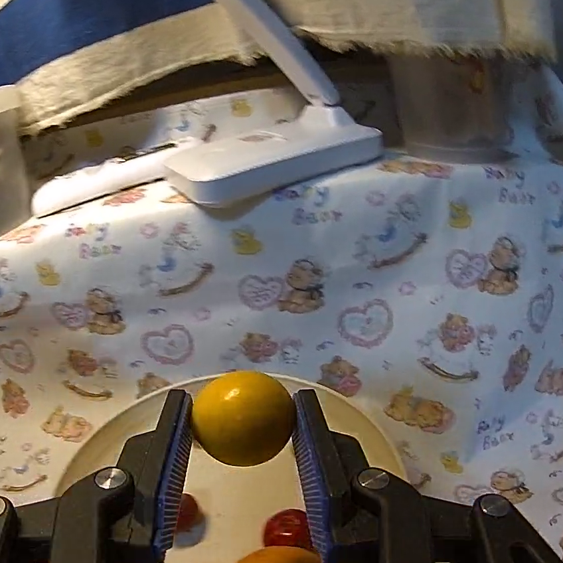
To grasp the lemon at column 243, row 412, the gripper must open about 0.029 m.
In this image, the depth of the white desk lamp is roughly 0.221 m.
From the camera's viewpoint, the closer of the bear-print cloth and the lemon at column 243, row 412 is the lemon.
